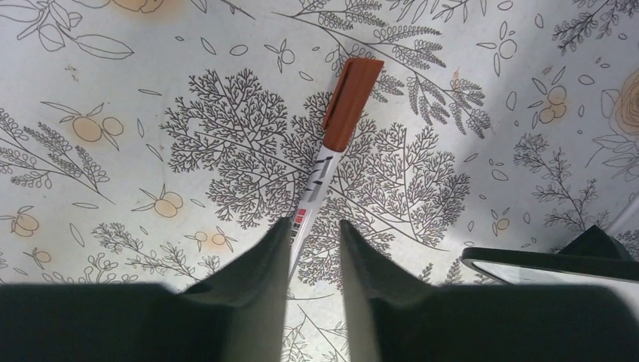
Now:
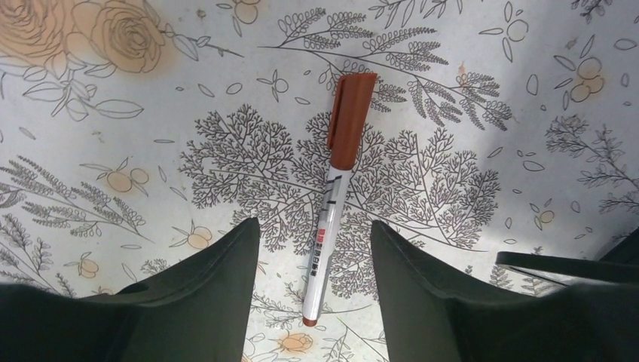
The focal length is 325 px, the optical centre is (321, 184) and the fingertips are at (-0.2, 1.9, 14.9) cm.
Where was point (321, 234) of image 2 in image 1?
[300, 214]
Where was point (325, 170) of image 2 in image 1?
[315, 151]
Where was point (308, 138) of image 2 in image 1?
[304, 115]
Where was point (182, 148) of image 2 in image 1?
[169, 103]
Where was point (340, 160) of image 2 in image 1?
[333, 142]
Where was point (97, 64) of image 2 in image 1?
out of view
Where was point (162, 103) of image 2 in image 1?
[156, 50]
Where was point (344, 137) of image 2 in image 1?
[342, 120]
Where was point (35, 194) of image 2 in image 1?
out of view
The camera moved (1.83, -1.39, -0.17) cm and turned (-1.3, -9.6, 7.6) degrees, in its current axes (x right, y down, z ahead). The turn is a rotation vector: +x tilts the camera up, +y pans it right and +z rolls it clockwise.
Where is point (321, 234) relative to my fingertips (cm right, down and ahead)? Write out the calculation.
Same point in image 1: (300, 214)
Lens distortion: small
Corrected for the turn = (300, 214) rotated by (1.3, 9.6, -7.6) degrees = (358, 206)
Disparity in x = 358 - 321 = 37 px
Pixels from centre = 358 - 321 = 37 px
Depth = (focal length · move right - pixels from centre · move ahead) / disparity = (325 · 1.83 - 37 · (-0.17)) / 37 = (594.75 - (-6.29)) / 37 = 601.04 / 37 = 16.2 cm
Right of the camera = (x - centre x) · depth / focal length = (321 - 321) · 16.2 / 325 = 0.0 cm
Down from the camera = (y - centre y) · depth / focal length = (234 - 184) · 16.2 / 325 = 2.5 cm
From the fingertips = (right, down, depth) - fingertips = (0.0, 2.5, 16.2) - (-0.2, 1.9, 14.9) = (0.2, 0.6, 1.3) cm
Would closing now pinch that exact spot? maybe
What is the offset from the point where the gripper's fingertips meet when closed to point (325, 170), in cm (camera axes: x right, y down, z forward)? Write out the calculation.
Same point in image 1: (315, 151)
Lens distortion: small
Corrected for the turn = (315, 151) rotated by (1.3, 9.6, -7.6) degrees = (365, 141)
Disparity in x = 365 - 325 = 40 px
Pixels from centre = 365 - 321 = 44 px
Depth = (focal length · move right - pixels from centre · move ahead) / disparity = (325 · 1.83 - 44 · (-0.17)) / 40 = (594.75 - (-7.48)) / 40 = 602.23 / 40 = 15.1 cm
Right of the camera = (x - centre x) · depth / focal length = (325 - 321) · 15.1 / 325 = 0.2 cm
Down from the camera = (y - centre y) · depth / focal length = (170 - 184) · 15.1 / 325 = -0.7 cm
From the fingertips = (right, down, depth) - fingertips = (0.2, -0.7, 15.1) - (-0.2, 1.9, 14.9) = (0.4, -2.6, 0.2) cm
Would closing now pinch that exact spot? no
